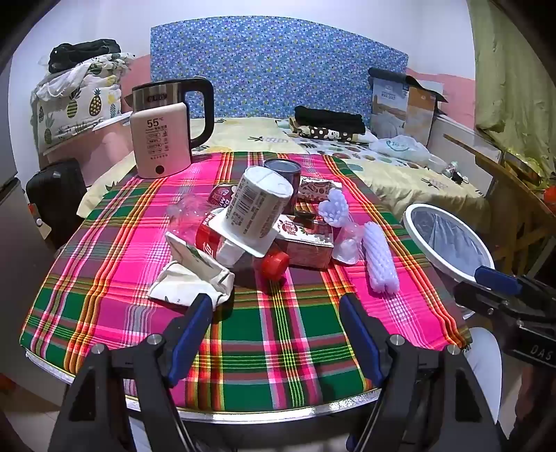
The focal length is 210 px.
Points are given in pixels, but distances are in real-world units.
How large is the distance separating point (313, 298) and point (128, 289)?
20.4 centimetres

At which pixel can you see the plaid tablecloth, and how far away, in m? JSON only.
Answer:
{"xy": [278, 330], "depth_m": 0.183}

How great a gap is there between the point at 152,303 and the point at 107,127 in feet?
3.230

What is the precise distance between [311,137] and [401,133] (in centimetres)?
62.5

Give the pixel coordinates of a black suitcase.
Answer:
(56, 195)

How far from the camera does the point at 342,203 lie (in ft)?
0.700

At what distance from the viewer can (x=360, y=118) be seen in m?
1.074

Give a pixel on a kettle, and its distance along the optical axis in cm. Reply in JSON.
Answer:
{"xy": [174, 118], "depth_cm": 35.8}

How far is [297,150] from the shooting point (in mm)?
860

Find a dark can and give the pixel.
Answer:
(283, 170)

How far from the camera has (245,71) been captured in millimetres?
1091

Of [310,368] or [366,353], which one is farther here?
[310,368]

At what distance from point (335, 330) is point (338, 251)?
0.100 m

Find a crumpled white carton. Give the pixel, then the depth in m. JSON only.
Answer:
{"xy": [193, 276], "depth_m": 0.198}

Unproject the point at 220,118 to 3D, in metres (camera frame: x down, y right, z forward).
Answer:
(-0.824, -0.371, 1.260)

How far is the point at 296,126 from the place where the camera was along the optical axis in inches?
44.59

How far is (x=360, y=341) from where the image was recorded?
0.262 feet

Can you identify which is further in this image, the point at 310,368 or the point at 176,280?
the point at 176,280

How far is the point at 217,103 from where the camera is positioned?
1215 mm

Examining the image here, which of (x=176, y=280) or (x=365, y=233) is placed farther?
(x=365, y=233)

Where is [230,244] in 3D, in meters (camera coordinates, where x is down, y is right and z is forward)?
(0.004, -0.041, 0.194)

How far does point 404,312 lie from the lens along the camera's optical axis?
20.0 cm

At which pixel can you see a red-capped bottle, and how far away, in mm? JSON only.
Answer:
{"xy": [275, 263], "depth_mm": 197}
